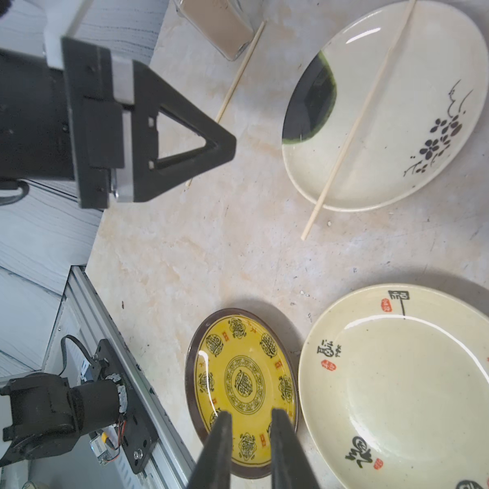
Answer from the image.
Which side of the fingers is the cream plate at (x=427, y=408) on, and how far over?
=> Right 12cm
The gripper must shift which way to line up with the yellow plate at (x=239, y=379), left or right?
=> Left
